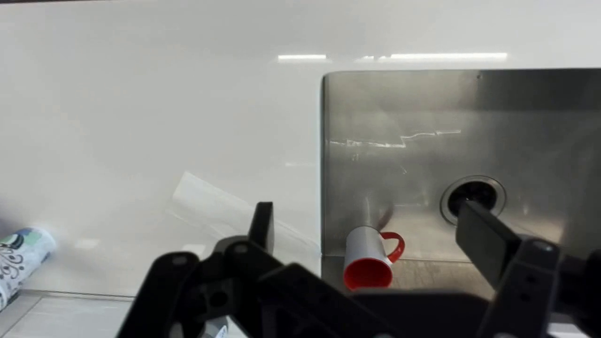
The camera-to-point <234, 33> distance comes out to 0.402m.
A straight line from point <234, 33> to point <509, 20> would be 0.300m long.
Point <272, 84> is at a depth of 0.423m.
